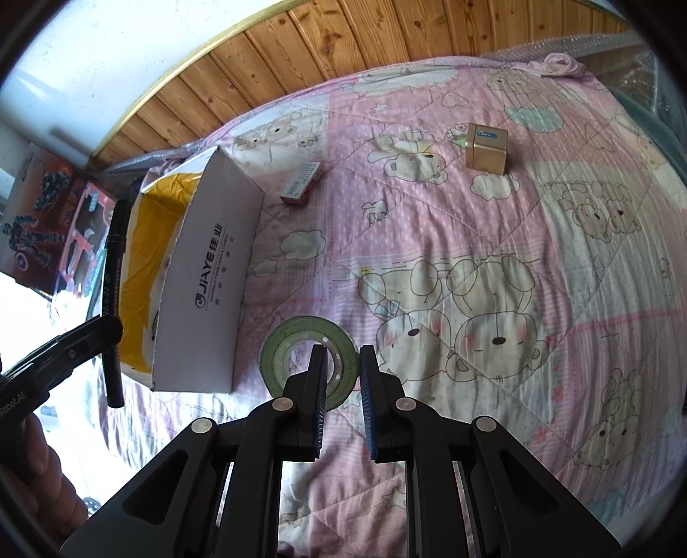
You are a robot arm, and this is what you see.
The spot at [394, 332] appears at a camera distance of 26.0 cm.
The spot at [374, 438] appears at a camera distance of 6.8 cm.
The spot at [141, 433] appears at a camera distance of 34.1 cm.
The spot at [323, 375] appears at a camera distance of 10.2 cm.
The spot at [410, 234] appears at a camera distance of 28.4 cm.
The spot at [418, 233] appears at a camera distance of 28.0 cm.
